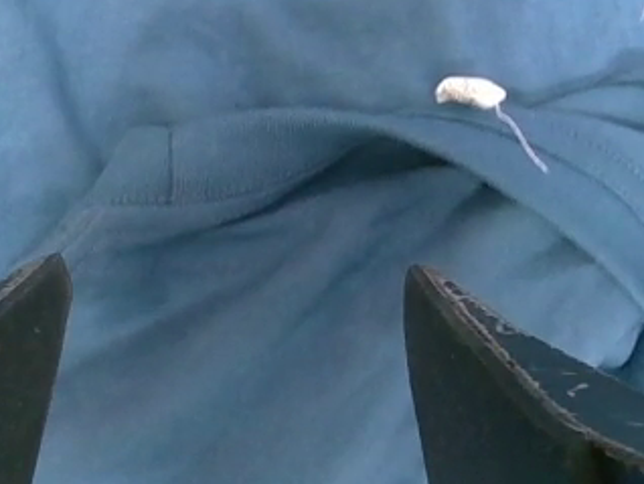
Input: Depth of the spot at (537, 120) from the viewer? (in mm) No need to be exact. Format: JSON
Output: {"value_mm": 212}
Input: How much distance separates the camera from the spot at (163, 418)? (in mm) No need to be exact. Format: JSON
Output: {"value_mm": 207}
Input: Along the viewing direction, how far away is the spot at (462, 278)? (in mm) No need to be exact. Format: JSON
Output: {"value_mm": 214}
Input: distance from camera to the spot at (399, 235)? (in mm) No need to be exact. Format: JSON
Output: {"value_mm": 210}
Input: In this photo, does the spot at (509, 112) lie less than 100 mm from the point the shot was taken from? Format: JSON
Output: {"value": false}
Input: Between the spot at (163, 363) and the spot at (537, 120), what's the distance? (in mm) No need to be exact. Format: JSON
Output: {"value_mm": 117}
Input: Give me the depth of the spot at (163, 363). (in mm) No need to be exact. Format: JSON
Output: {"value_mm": 206}
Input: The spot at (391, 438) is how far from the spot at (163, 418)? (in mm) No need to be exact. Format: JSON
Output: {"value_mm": 60}
